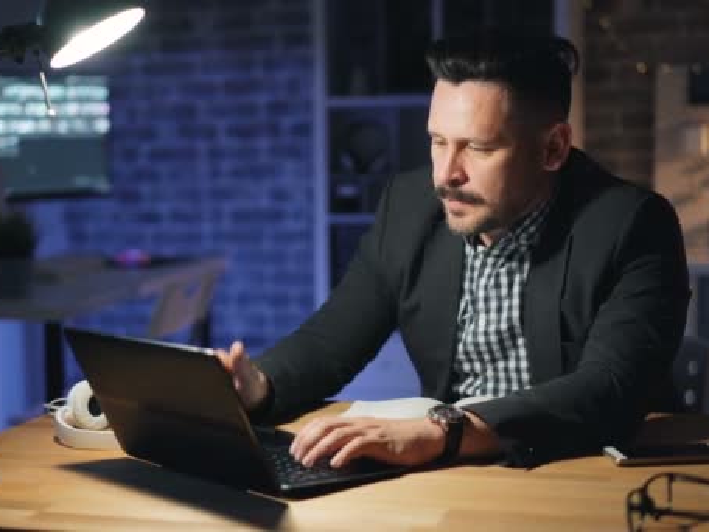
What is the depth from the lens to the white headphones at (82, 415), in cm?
164.5
